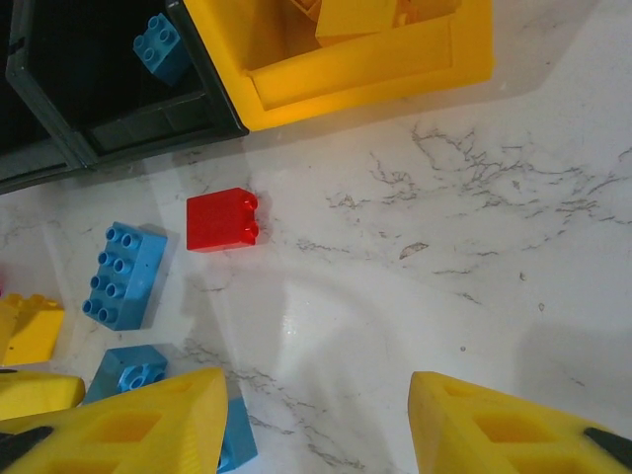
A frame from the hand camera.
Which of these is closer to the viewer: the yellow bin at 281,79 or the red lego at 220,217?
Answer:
yellow bin
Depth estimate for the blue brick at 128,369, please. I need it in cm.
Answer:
21.7
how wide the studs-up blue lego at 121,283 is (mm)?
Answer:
36
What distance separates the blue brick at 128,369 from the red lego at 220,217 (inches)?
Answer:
3.9
